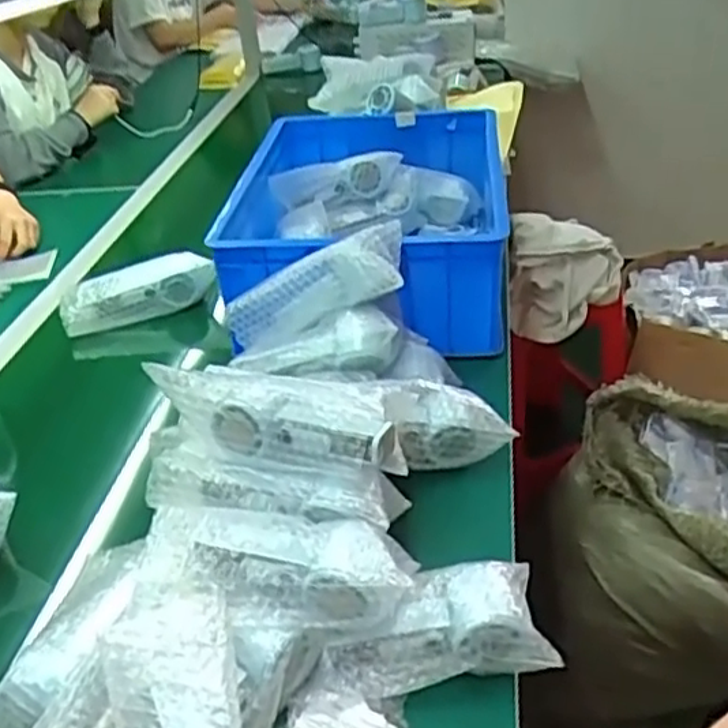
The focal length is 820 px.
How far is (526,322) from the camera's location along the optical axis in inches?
57.31

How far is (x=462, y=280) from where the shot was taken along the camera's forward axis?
925 mm

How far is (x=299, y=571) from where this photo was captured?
0.612 meters

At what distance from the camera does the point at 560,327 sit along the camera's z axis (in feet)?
4.708

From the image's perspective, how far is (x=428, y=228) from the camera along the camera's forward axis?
48.57 inches

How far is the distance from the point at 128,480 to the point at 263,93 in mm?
1577

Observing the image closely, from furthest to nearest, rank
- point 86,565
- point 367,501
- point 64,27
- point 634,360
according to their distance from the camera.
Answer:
point 64,27 → point 634,360 → point 86,565 → point 367,501

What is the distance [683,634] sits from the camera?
3.742ft

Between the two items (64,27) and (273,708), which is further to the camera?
(64,27)

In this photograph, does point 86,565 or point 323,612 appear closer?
point 323,612

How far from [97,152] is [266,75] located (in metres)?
0.616

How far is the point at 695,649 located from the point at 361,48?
1.366 metres

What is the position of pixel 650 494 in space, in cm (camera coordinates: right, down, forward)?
(43.3, 19.6, 123.9)

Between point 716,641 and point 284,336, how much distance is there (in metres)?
0.739

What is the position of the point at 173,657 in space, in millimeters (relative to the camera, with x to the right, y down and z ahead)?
(-124, 191, 540)

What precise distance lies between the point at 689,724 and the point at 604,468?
1.612 ft

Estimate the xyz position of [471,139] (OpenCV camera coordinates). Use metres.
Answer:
(0.156, -0.326, 1.188)

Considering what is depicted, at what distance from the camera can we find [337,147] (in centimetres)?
124.7

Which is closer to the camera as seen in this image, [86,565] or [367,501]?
[367,501]

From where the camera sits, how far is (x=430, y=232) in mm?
1235

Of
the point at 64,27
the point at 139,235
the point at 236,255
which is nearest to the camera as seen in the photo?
the point at 236,255

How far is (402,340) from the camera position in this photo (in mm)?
882

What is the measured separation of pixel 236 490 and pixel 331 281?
0.269 meters
